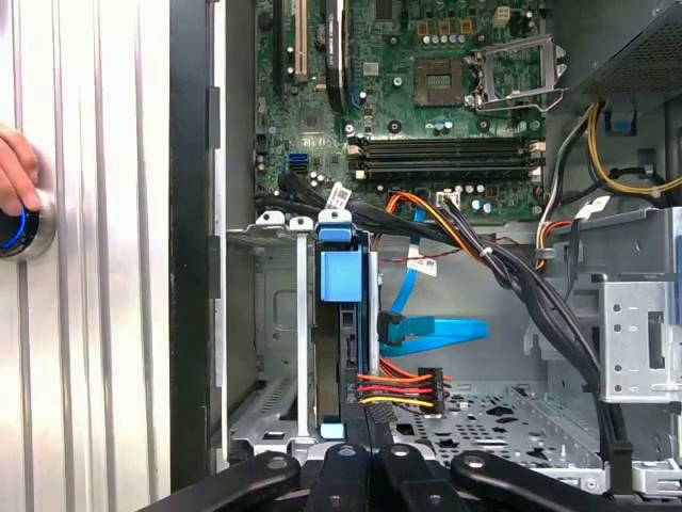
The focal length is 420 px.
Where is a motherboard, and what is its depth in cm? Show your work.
Position in the image: (427, 96)
Edge pixels: (256, 111), (540, 111)
Span in pixels = 540 − 256 = 284 px
Physical span ≈ 24.3 cm
Distance = focal length × physical span / span in pixels = 420 × 24.3 / 284 = 35.9 cm
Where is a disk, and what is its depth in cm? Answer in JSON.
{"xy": [343, 288], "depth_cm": 22.2}
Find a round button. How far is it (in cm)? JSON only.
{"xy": [16, 229], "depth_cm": 36.9}
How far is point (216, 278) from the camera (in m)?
0.215
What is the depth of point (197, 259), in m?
0.209
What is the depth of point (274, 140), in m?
0.368
